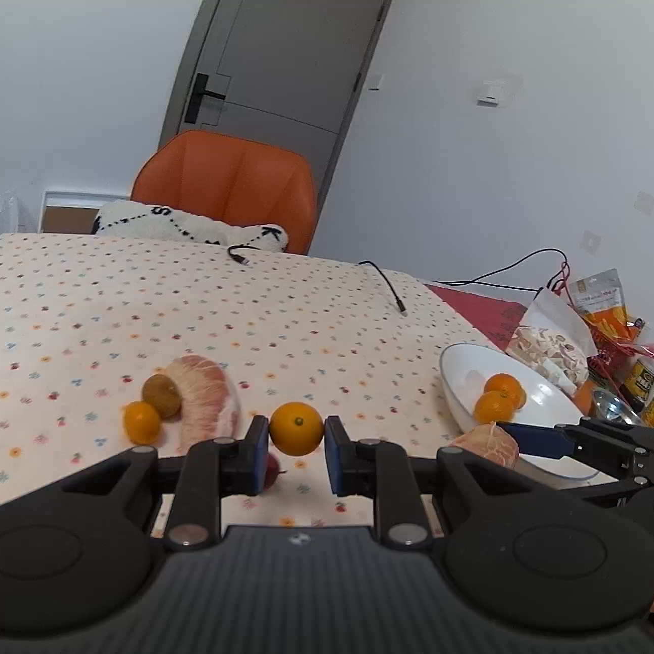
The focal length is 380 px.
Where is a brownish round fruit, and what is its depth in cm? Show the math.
Position in the image: (158, 391)
Edges: (146, 380), (179, 410)
Size in the image = sqrt((179 - 146)^2 + (410 - 380)^2) = 45 px
Actual size ≈ 2.8 cm
Distance = focal length * actual size / size in the image = 380 * 2.8 / 45 = 23.6 cm
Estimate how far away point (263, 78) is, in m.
1.42
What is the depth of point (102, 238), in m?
0.46
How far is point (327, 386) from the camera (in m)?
0.32
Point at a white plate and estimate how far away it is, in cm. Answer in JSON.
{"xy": [466, 364], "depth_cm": 38.2}
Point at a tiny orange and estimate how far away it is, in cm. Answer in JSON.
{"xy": [494, 407], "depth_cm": 30.3}
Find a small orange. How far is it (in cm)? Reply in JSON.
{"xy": [502, 382], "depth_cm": 33.5}
